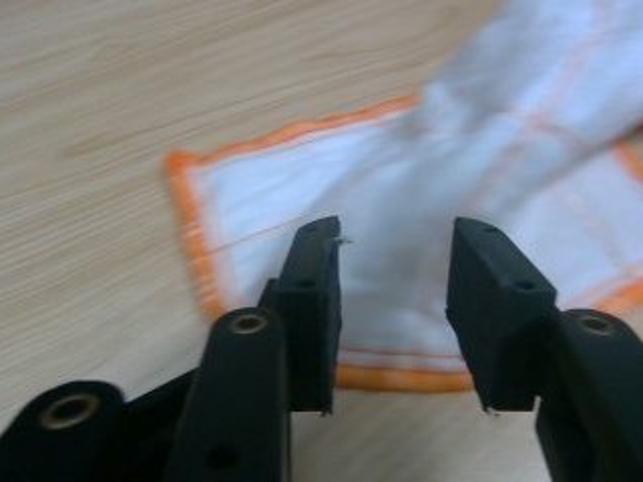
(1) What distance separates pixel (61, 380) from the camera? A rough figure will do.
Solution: 137 millimetres
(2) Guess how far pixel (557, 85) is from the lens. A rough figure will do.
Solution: 174 millimetres
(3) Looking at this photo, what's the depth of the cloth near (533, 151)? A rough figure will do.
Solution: 171 millimetres
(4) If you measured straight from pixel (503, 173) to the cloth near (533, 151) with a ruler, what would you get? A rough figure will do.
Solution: 18 millimetres
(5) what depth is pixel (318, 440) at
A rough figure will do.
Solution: 126 millimetres
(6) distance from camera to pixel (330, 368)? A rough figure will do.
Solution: 82 millimetres
